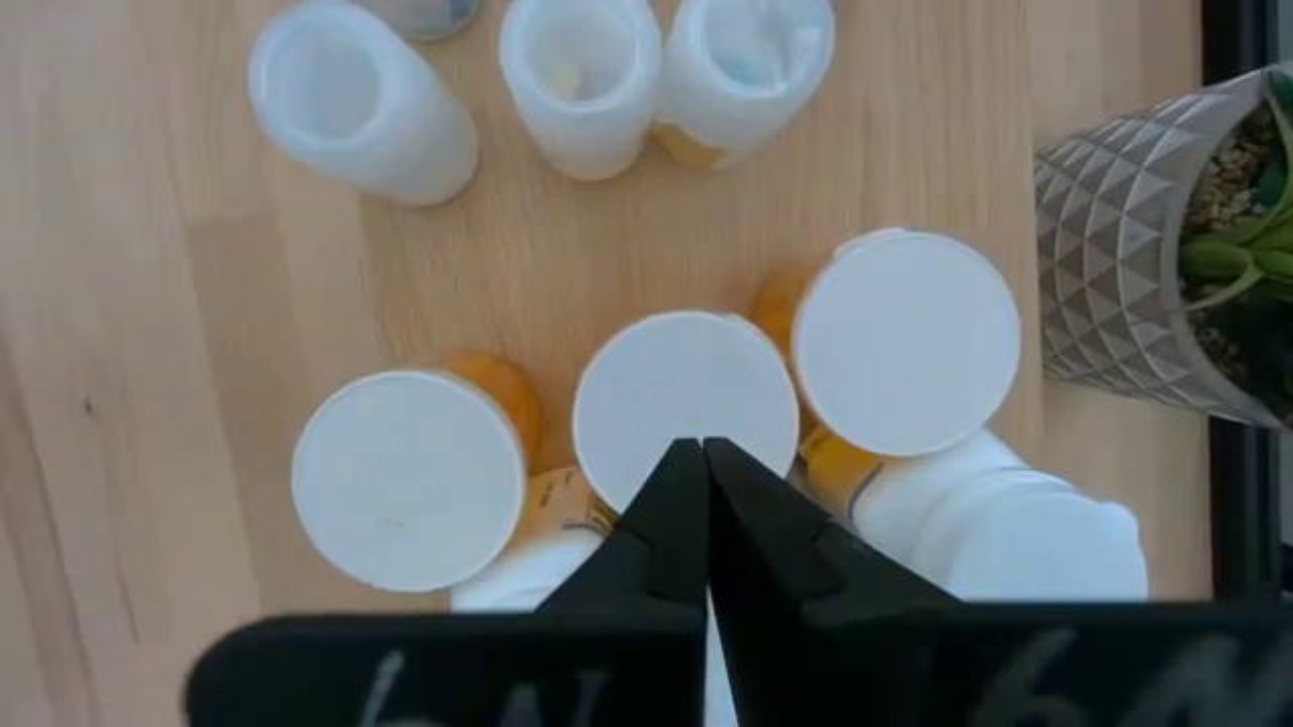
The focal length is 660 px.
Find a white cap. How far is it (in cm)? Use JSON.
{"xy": [411, 461], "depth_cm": 13.1}
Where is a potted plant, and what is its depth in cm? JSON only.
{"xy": [1164, 194], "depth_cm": 22.1}
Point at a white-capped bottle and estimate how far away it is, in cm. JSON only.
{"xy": [748, 47], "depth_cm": 13.0}
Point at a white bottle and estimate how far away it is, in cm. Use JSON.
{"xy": [356, 108], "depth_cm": 12.9}
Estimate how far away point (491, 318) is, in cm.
19.0
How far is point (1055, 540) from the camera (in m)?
0.122
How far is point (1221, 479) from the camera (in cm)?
35.2
